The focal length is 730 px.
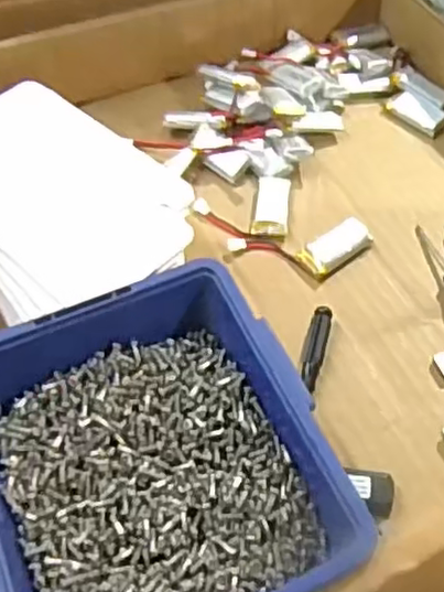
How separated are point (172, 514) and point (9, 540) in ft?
0.189

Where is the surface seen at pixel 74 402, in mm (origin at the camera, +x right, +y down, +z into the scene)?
(-59, 43, 308)

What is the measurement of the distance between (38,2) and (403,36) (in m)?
0.255

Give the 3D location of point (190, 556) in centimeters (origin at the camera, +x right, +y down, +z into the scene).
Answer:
(-1.1, 9.5, 27.6)

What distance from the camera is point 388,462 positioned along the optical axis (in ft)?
1.066

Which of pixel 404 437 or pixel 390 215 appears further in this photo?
pixel 390 215

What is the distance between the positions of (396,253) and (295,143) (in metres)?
0.092

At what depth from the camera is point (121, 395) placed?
31.1 centimetres

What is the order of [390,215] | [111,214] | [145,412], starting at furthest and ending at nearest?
1. [390,215]
2. [111,214]
3. [145,412]

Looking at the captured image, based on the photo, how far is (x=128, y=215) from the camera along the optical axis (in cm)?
36.8

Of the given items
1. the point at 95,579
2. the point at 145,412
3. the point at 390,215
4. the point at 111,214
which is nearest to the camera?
the point at 95,579

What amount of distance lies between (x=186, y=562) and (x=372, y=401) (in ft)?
0.391

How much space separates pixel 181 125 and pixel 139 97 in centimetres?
5.6

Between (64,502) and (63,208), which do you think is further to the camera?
(63,208)

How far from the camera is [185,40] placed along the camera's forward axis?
48.7 centimetres

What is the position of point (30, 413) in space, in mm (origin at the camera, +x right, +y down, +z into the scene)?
(-76, 46, 303)

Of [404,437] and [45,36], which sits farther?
[45,36]

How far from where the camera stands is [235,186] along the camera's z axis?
437mm

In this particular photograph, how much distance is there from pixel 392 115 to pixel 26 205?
243 millimetres

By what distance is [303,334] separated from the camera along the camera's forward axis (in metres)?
0.367

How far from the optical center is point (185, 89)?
0.498 meters

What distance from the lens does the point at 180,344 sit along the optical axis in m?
0.322

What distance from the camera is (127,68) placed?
0.485 metres
